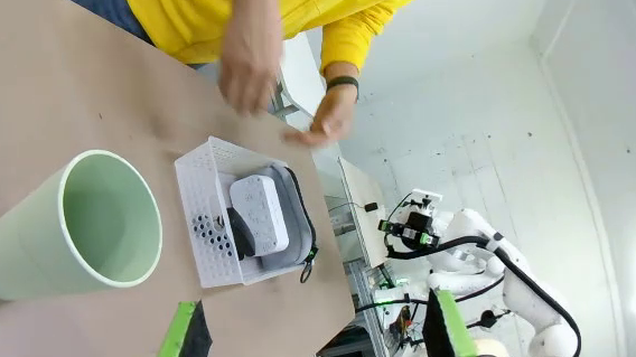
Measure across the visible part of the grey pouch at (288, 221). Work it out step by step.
Real size ~ 18.0 cm
Endpoints: (287, 166), (289, 265)
Size in the image = sqrt((289 - 287)**2 + (265 - 166)**2) = 99 px
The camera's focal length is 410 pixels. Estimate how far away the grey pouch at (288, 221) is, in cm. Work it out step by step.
Distance from the camera = focal length * real size / size in the image = 410 * 18.0 / 99 = 74.5 cm
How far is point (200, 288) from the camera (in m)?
0.550
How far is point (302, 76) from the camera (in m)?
1.541
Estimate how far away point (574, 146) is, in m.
2.956
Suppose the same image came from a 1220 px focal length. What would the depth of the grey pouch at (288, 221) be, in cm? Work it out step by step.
Distance from the camera = focal length * real size / size in the image = 1220 * 18.0 / 99 = 221.8 cm
